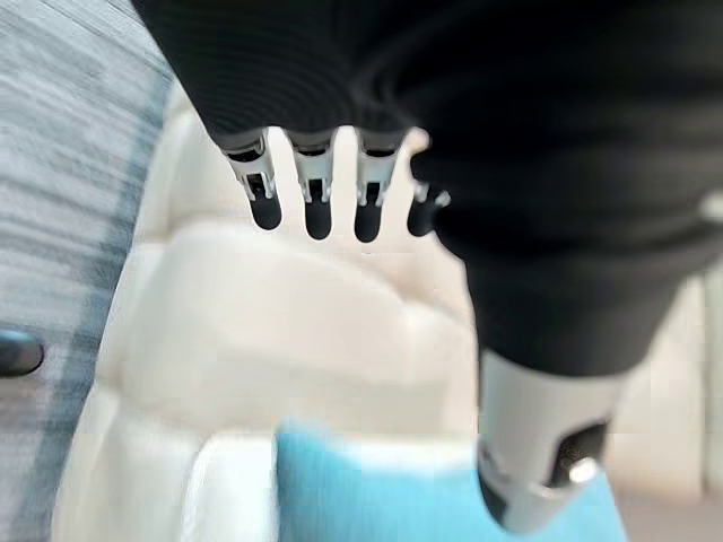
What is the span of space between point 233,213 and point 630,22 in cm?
32.9

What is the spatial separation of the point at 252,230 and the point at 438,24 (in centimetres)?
31.5

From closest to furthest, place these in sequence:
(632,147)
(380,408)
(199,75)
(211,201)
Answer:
(632,147)
(199,75)
(211,201)
(380,408)

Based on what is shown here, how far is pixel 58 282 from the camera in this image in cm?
54.8

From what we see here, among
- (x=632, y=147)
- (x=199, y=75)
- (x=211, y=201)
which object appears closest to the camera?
(x=632, y=147)

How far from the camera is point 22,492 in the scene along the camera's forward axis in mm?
497

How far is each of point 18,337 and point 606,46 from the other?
711 millimetres

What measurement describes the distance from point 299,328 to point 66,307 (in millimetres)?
440

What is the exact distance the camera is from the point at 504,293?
56 millimetres

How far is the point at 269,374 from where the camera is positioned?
337mm

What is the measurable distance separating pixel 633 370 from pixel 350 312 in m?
0.365

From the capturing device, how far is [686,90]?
0.037 metres

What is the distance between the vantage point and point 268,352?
1.107ft

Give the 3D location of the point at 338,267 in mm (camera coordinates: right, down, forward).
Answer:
(-34, -28, 407)

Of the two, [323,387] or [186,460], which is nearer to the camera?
[186,460]

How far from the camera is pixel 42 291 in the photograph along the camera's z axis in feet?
1.753

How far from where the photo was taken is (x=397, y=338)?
0.482 m

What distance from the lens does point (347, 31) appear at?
0.162 ft

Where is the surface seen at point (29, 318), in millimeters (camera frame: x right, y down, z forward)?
(-496, 42, 521)

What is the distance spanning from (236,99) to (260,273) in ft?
0.905

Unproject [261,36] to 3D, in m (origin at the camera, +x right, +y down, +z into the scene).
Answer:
(-0.016, -0.038, 0.054)

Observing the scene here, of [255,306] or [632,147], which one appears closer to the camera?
[632,147]

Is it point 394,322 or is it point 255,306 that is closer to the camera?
point 255,306
